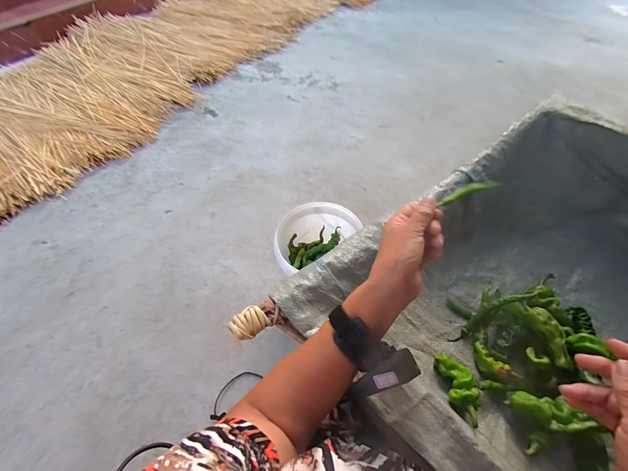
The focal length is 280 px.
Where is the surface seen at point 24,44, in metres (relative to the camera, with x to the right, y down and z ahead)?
(-1.940, -1.279, 1.861)

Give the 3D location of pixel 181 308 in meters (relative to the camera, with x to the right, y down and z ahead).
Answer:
(-0.430, 0.236, 0.900)

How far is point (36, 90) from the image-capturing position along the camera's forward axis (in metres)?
1.575

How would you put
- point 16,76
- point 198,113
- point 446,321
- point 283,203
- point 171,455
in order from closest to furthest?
point 171,455, point 446,321, point 283,203, point 198,113, point 16,76

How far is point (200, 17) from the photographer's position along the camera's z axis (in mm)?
2238

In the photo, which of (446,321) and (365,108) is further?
(365,108)

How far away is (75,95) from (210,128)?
0.823 meters

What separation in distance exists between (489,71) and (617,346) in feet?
6.805

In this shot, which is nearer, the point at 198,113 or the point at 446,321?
the point at 446,321

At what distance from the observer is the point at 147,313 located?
0.882m

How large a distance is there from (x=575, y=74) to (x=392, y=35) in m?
1.167

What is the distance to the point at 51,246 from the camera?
1.004m

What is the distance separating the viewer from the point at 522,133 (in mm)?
488

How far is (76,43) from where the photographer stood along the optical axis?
6.448 ft

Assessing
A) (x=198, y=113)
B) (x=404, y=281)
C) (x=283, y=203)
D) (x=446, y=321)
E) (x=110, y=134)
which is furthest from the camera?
(x=198, y=113)

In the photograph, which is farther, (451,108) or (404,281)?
(451,108)

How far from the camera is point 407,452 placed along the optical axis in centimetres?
31.9

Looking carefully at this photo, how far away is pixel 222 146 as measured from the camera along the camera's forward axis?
1.366m

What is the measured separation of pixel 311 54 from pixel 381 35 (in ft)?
1.895

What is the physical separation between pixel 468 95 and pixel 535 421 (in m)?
1.708

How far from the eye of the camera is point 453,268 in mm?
487

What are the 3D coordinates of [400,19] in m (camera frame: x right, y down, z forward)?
(0.681, -1.701, 2.190)

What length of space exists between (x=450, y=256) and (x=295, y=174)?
35.23 inches
